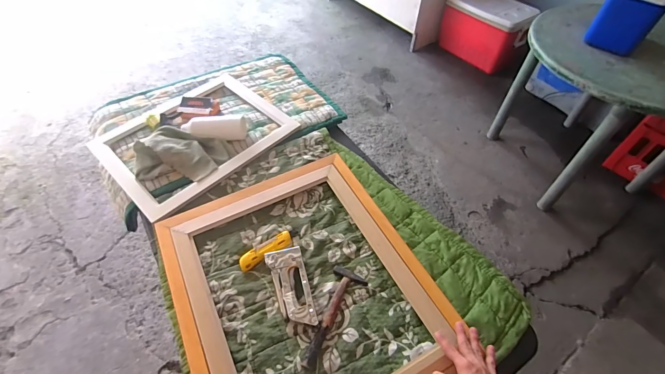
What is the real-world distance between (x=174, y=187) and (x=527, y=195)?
1.817m

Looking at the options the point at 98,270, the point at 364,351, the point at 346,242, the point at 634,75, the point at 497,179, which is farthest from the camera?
the point at 497,179

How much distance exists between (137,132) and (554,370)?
1.760m

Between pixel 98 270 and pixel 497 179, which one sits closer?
pixel 98 270

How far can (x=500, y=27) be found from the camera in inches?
93.21

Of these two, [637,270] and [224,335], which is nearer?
[224,335]

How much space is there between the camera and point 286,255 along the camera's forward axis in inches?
28.60

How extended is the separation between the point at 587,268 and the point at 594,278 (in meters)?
0.051

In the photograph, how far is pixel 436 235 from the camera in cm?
80.9

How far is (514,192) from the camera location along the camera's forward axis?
191.1cm

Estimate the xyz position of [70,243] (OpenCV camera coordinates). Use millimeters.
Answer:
(-1313, 284, 1680)

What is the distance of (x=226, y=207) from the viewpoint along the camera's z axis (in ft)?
2.700

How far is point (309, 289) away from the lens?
0.691m

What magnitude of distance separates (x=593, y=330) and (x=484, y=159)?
1.012m

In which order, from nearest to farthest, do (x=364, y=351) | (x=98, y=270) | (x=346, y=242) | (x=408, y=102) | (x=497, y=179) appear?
(x=364, y=351), (x=346, y=242), (x=98, y=270), (x=497, y=179), (x=408, y=102)

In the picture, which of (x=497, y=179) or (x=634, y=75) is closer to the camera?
(x=634, y=75)

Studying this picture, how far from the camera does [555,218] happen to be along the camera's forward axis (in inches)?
71.04

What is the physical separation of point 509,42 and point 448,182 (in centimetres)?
128.1

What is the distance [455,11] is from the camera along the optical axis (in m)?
2.521

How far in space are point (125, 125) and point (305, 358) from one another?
2.804ft

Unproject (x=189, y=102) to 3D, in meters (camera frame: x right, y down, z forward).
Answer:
(-0.439, -0.260, 1.026)

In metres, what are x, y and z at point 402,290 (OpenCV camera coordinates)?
(0.146, 0.216, 0.697)

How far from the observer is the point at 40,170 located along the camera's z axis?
1.999 meters
